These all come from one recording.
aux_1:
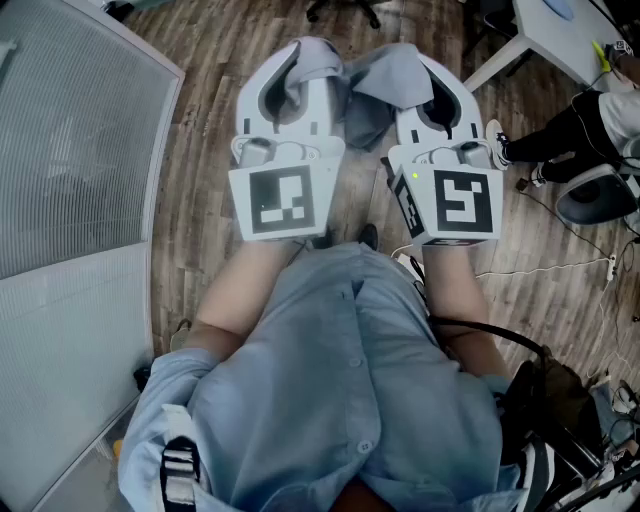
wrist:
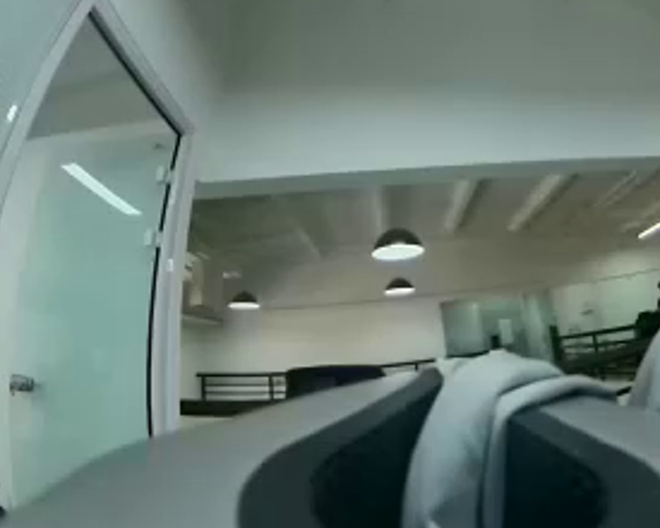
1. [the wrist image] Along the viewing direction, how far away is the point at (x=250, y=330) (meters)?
6.92
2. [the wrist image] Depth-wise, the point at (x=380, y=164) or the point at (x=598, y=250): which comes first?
point at (x=380, y=164)
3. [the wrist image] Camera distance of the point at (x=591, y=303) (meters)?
5.79
